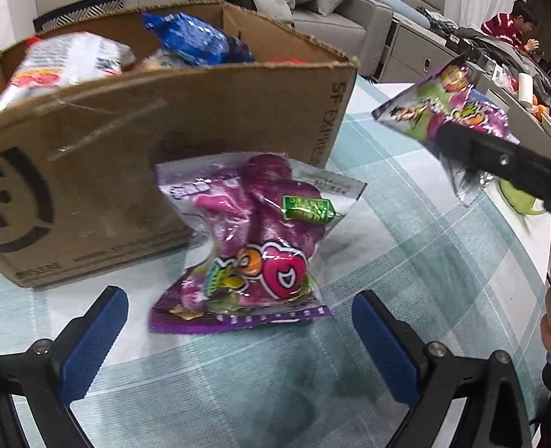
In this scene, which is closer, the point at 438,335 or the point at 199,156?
the point at 199,156

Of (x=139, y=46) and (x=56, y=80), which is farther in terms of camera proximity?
(x=139, y=46)

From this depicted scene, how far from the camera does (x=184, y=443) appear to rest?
0.10 meters

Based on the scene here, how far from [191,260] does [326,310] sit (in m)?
0.08

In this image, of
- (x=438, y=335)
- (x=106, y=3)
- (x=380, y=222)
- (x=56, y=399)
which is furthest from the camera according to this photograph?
(x=106, y=3)

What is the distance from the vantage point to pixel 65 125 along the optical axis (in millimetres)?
65

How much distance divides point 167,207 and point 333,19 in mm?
1504

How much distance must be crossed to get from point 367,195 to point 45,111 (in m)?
0.22

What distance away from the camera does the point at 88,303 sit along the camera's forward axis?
0.12 meters

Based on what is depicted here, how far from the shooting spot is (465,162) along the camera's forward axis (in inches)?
4.48

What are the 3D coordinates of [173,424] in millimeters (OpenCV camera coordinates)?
(-45, 99, 100)

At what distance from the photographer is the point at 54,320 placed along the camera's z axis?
110 millimetres

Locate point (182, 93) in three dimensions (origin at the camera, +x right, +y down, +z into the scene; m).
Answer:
(-0.031, -0.045, 0.083)

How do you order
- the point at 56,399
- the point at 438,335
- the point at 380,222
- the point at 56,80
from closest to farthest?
the point at 56,399
the point at 56,80
the point at 438,335
the point at 380,222

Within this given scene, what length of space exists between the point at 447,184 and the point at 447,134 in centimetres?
16.9

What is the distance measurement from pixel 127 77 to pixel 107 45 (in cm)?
6.7

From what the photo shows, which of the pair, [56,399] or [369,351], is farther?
[369,351]

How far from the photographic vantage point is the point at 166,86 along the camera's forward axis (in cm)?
7.8

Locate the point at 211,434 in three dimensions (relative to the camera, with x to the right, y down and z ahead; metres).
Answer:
(-0.027, 0.104, 0.101)

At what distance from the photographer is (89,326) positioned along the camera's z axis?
0.225ft

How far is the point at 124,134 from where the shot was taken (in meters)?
0.08

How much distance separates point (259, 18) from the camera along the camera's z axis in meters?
0.15

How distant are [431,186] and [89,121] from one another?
11.17 inches
